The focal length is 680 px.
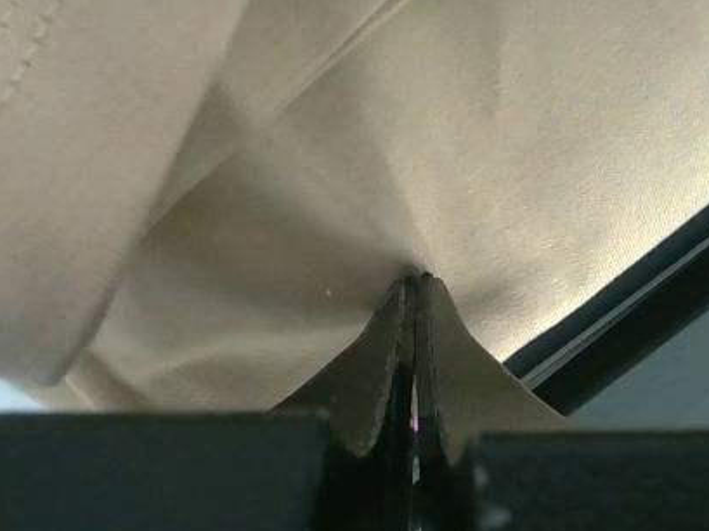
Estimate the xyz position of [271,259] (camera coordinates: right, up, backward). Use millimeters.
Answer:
(-16, 1, -138)

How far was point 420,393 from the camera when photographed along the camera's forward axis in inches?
3.47

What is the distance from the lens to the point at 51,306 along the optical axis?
97 millimetres

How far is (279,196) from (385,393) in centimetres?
5.6

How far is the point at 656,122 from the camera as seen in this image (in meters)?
0.131

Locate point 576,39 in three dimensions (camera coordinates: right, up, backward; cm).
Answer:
(4.2, 4.3, -12.2)

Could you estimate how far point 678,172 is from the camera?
138 millimetres

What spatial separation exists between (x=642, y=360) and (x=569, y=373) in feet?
0.070

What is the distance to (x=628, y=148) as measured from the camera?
0.133 m

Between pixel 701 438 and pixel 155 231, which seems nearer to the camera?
pixel 701 438

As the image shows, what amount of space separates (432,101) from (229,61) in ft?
0.126

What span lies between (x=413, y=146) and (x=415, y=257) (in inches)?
0.96

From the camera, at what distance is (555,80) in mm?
125

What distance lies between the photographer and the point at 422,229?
0.139 m

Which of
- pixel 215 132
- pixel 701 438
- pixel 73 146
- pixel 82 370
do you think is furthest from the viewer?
pixel 82 370

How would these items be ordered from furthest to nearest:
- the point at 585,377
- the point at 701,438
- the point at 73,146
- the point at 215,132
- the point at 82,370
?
the point at 585,377, the point at 82,370, the point at 215,132, the point at 73,146, the point at 701,438

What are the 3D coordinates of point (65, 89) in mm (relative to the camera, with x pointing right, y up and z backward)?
(-38, 23, -91)

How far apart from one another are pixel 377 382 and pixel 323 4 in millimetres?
61

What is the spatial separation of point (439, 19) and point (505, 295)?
62 mm

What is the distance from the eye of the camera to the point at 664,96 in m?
0.128

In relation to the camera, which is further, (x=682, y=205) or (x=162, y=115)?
(x=682, y=205)

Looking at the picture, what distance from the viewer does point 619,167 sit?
13.5 cm
